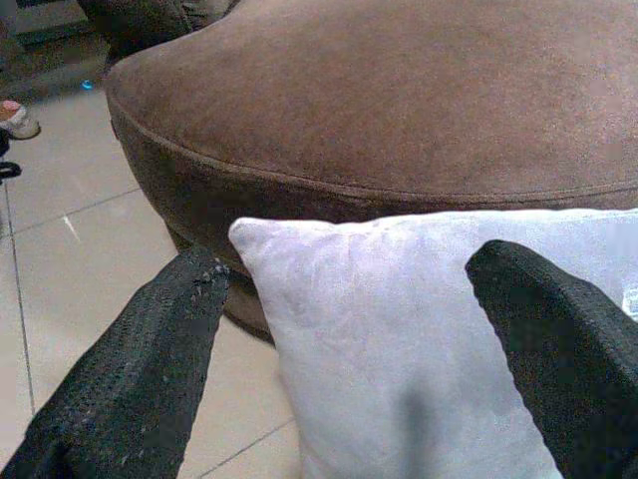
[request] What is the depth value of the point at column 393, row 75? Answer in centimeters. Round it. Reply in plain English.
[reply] Relative to the camera, the point at column 393, row 75 sits at a depth of 31 cm.
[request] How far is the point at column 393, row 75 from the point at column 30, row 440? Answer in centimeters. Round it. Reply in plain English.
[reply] A straight line from the point at column 393, row 75 to the point at column 30, row 440 would be 32 cm long.
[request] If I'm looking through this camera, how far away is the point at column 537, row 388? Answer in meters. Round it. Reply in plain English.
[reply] From the lens, the point at column 537, row 388 is about 0.08 m away.
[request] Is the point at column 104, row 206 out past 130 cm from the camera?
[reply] no
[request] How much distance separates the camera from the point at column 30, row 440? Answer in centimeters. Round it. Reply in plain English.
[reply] From the lens, the point at column 30, row 440 is about 5 cm away.
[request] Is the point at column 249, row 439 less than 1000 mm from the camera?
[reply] yes
